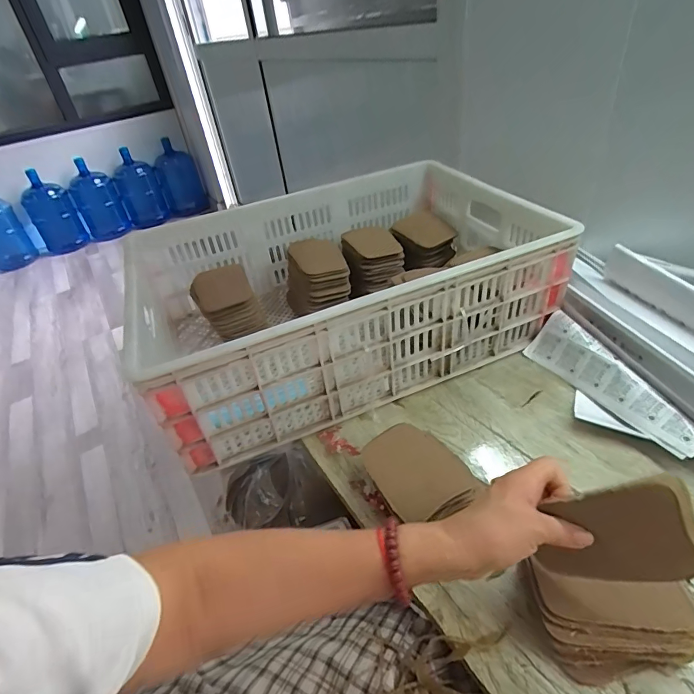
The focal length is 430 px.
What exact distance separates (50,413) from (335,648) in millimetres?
1737

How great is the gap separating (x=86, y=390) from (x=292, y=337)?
5.214 feet

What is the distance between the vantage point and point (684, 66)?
0.67 meters

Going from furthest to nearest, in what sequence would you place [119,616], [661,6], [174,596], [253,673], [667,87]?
[667,87]
[661,6]
[253,673]
[174,596]
[119,616]

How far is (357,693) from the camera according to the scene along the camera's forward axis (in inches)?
15.06

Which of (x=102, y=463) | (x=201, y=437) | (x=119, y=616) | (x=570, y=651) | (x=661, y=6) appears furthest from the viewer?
(x=102, y=463)

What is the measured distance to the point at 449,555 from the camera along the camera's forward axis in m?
0.31

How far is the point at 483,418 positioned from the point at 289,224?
1.742 ft

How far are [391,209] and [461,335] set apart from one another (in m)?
0.44

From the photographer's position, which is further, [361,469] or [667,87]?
[667,87]

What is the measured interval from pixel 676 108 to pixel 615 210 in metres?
0.19

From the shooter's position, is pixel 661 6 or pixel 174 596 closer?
pixel 174 596

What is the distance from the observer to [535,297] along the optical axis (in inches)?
24.99

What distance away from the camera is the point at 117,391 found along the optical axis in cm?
171.6

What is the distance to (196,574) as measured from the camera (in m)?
0.30

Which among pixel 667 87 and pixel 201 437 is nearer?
pixel 201 437

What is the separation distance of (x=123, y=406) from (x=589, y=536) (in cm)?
170.8

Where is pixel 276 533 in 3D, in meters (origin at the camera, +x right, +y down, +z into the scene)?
(-0.054, 0.144, 0.331)

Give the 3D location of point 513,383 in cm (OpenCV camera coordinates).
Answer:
(24.8, 5.5, 63.6)

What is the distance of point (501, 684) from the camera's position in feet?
1.18

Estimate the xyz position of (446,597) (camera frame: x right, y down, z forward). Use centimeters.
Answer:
(9.7, 24.3, 41.6)

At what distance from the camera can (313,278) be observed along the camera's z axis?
0.76 metres

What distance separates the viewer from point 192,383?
0.47 m
